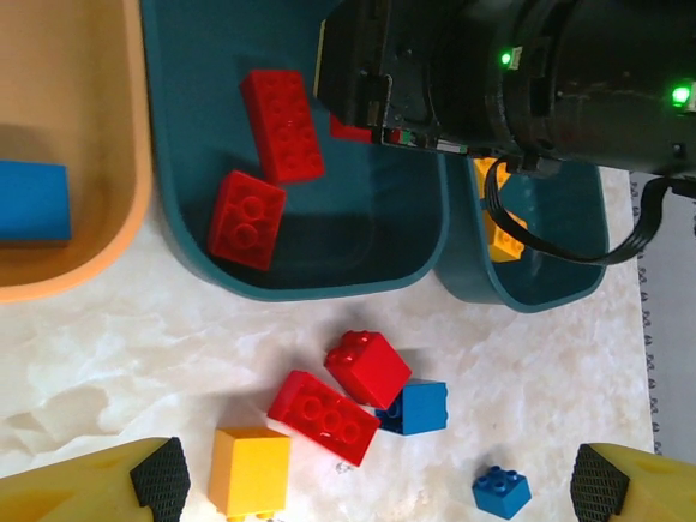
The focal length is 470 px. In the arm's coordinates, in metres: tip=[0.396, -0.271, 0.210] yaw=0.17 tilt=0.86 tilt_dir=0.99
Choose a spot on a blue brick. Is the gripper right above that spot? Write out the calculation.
Blue brick: at (33, 189)
Spot straight below the gripper: (147, 394)
Offset right in the image ≈ -0.057 m
Offset up in the image ≈ 0.087 m
Image right, in the arm's axes = (cos(yaw), sin(yaw)) = (cos(0.17), sin(0.17)) = (0.986, 0.169)
Image up, in the arm's axes = (-sin(yaw), cos(yaw)) = (-0.169, 0.986)
Move = offset right × image right + offset up × image up = -0.057 × (0.986, 0.169) + 0.087 × (-0.169, 0.986) = (-0.071, 0.076) m
New position = tip + move = (0.396, -0.271) + (-0.071, 0.076) = (0.325, -0.195) m
Length of the move = √((-0.071)² + 0.076²) = 0.104 m
Lined up (within 0.02 m)? 0.104 ≥ 0.02, so no
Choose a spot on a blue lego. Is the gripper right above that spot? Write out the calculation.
Blue lego: at (502, 492)
Spot straight below the gripper: (147, 394)
Offset right in the image ≈ 0.248 m
Offset up in the image ≈ -0.082 m
Image right, in the arm's axes = (cos(yaw), sin(yaw)) = (cos(0.17), sin(0.17)) = (0.986, 0.169)
Image up, in the arm's axes = (-sin(yaw), cos(yaw)) = (-0.169, 0.986)
Move = offset right × image right + offset up × image up = 0.248 × (0.986, 0.169) + (-0.082) × (-0.169, 0.986) = (0.258, -0.039) m
New position = tip + move = (0.396, -0.271) + (0.258, -0.039) = (0.654, -0.310) m
Length of the move = √(0.258² + (-0.039)²) = 0.261 m
Lined up (within 0.02 m)? 0.261 ≥ 0.02, so no
